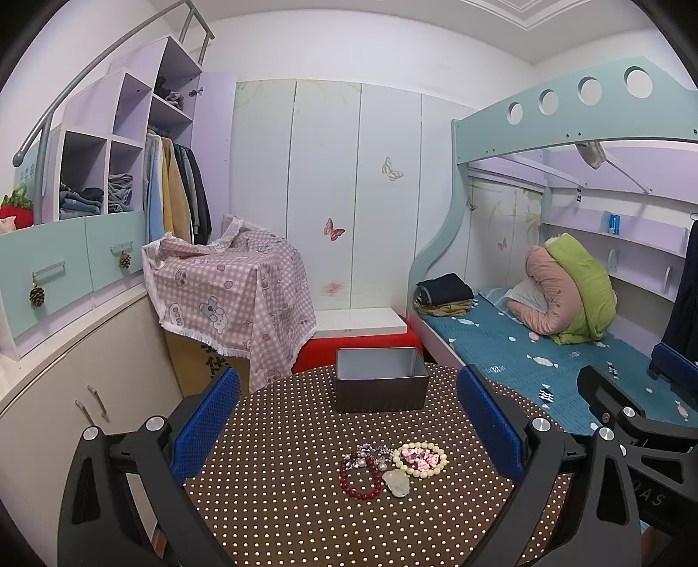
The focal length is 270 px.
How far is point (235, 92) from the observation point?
4.015 ft

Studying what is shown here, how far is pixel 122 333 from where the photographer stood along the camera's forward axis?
0.623 metres

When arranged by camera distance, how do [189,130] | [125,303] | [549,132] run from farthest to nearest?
1. [189,130]
2. [549,132]
3. [125,303]

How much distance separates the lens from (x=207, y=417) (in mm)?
79

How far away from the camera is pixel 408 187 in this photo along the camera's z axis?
158.1 centimetres

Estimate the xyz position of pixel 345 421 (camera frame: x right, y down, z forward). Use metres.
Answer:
(-0.008, 0.199, 0.383)

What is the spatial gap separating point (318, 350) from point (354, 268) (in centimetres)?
57.0

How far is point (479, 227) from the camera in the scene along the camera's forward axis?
171.2 cm

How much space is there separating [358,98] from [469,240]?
1.198 meters

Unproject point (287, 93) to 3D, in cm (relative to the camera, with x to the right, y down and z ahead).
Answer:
(-38.6, -121.4, 129.2)

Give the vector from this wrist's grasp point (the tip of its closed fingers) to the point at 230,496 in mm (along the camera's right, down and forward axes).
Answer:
(-143, 209, 99)

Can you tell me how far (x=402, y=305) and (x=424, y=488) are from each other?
5.171 feet

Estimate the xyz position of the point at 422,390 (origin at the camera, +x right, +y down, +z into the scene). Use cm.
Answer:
(11.3, 15.3, 39.4)

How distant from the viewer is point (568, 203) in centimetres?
148.8

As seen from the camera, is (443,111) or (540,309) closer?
(540,309)

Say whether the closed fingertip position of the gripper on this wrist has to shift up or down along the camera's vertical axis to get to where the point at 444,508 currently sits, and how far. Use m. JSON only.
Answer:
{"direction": "down", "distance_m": 0.215}

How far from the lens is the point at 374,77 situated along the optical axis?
1328 mm

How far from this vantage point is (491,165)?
1.549 meters

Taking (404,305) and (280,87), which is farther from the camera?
(404,305)

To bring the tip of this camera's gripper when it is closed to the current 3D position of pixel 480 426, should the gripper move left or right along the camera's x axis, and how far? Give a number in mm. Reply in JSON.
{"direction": "right", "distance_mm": 48}

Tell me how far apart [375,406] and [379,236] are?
136.4 centimetres

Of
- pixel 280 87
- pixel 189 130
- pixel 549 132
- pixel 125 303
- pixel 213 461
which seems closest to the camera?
pixel 213 461

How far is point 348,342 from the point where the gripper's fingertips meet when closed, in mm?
1319

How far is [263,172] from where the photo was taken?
1.426 m

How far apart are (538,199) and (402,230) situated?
1.259 metres

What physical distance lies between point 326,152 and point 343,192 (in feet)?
0.905

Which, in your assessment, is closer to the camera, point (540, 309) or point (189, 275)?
point (189, 275)
